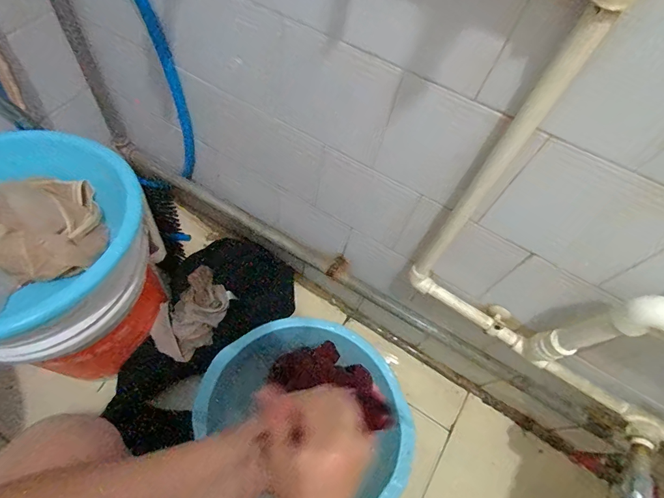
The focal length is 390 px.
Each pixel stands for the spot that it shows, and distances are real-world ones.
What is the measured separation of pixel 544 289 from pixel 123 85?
32.08 inches

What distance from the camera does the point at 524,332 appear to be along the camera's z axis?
631 millimetres

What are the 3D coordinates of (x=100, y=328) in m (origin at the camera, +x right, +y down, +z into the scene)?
(-0.335, 0.114, 0.530)

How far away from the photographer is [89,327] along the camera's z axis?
510 mm

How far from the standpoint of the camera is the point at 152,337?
71.0 centimetres

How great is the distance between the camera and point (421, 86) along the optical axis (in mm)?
412

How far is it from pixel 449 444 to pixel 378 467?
25.0cm

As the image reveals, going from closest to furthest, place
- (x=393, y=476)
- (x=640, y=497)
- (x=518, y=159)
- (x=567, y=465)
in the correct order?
(x=518, y=159) → (x=640, y=497) → (x=393, y=476) → (x=567, y=465)

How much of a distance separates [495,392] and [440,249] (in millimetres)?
475

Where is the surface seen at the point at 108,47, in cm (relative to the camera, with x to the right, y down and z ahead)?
(-40.7, -36.5, 67.1)

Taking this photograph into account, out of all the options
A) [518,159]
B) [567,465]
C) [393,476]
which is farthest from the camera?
[567,465]

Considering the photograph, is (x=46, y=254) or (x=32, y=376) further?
(x=32, y=376)

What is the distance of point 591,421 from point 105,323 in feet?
2.530

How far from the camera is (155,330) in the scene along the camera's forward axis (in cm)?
71.2

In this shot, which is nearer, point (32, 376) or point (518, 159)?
point (518, 159)

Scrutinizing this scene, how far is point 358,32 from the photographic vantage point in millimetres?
399

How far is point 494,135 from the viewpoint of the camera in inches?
15.66

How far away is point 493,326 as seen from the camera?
601mm

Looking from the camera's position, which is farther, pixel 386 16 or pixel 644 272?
pixel 644 272

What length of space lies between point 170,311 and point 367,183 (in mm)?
454

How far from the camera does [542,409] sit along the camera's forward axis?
83.1cm

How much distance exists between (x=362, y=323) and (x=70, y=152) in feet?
2.276

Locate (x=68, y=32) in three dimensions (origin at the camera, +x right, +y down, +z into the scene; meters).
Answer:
(-0.451, -0.369, 0.624)
